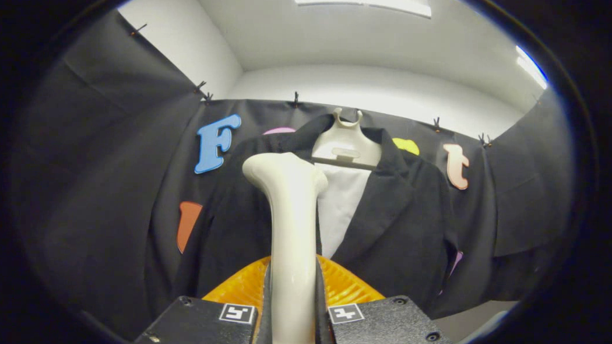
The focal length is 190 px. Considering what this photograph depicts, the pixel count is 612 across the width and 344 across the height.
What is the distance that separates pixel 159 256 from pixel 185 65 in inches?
71.18

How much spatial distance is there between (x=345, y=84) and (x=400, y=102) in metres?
0.56

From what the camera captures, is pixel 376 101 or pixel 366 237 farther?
pixel 376 101

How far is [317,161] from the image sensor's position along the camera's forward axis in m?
0.31

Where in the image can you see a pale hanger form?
(345,143)

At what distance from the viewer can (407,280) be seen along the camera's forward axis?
0.19 metres

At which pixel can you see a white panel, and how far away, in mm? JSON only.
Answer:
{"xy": [341, 207], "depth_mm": 254}

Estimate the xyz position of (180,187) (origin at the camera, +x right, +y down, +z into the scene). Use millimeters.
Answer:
(-637, 79, 818)

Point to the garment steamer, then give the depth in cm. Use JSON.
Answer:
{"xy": [291, 242], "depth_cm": 11.5}

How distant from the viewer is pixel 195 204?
0.79 m

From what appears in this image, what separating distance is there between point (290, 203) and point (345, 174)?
0.543 feet

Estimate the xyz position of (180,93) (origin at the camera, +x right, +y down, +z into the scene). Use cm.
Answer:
(-71.4, -54.3, 84.3)

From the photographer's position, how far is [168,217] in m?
0.73

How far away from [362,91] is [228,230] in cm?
172.8

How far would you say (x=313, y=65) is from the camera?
1.94 meters

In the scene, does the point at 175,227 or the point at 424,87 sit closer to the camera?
the point at 175,227

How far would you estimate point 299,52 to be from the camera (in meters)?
1.81

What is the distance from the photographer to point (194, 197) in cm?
81.2

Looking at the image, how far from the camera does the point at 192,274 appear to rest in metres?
0.21

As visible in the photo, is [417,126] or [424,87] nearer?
[417,126]
